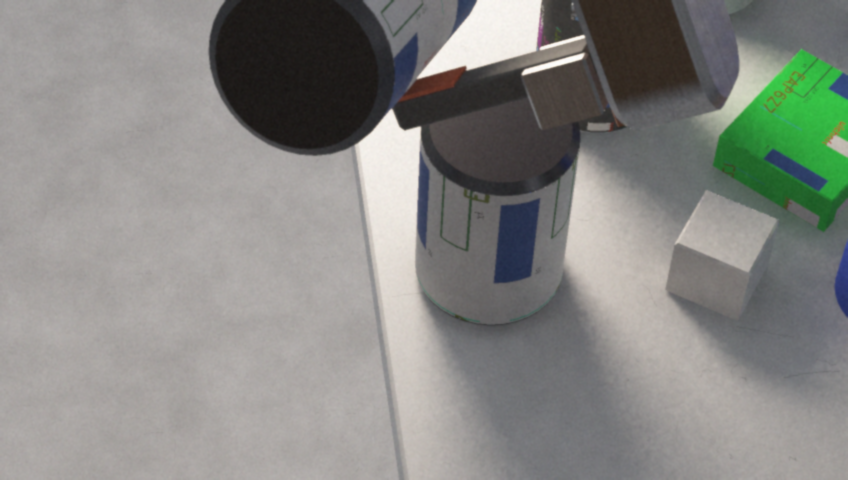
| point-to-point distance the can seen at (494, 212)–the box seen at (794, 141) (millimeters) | 202 |
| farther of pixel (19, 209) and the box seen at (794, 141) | pixel (19, 209) |
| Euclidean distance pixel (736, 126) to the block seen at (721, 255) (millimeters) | 96 |
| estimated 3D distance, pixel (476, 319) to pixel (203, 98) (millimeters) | 1054 |
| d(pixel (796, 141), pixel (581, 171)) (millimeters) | 111 |
